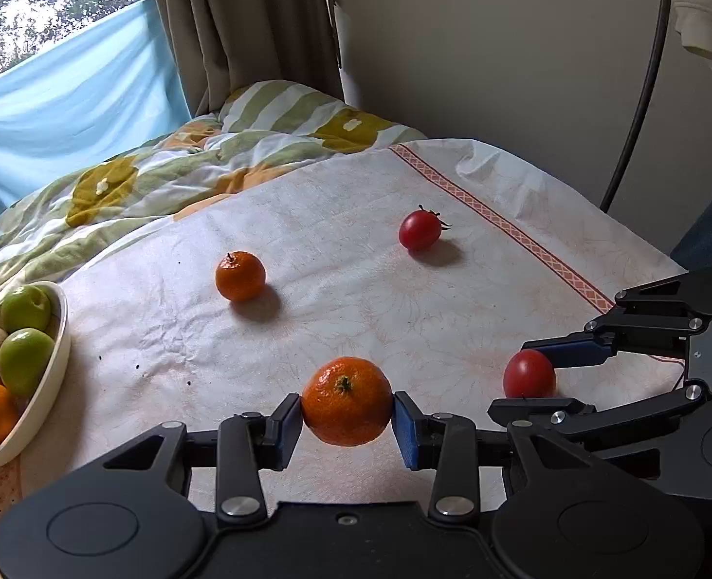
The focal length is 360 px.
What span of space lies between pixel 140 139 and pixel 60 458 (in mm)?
1444

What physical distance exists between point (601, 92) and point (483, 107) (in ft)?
1.151

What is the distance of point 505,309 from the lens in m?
0.238

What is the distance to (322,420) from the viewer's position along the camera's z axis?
0.432 feet

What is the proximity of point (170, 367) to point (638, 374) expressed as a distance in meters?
0.319

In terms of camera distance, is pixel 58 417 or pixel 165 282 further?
pixel 165 282

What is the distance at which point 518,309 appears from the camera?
23.7 centimetres

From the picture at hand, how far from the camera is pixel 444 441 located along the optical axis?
8.8 centimetres

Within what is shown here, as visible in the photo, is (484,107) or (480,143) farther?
(484,107)

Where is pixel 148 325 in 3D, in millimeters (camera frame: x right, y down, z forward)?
(-162, 25, 249)

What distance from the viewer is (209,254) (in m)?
0.302

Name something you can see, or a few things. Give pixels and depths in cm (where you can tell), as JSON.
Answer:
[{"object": "cream fruit bowl", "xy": [57, 366], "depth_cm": 19.2}, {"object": "black cable", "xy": [640, 108]}, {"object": "smaller mandarin", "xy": [240, 276], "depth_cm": 24.4}, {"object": "large mandarin", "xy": [347, 401], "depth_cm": 13.1}]

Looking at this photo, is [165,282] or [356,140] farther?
[356,140]

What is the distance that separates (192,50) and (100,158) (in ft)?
1.935

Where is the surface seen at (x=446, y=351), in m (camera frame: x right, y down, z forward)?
(0.056, 0.038, 0.218)

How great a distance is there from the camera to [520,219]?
1.001ft

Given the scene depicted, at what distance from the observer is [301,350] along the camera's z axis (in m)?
0.225

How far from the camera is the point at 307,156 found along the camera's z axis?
0.770m
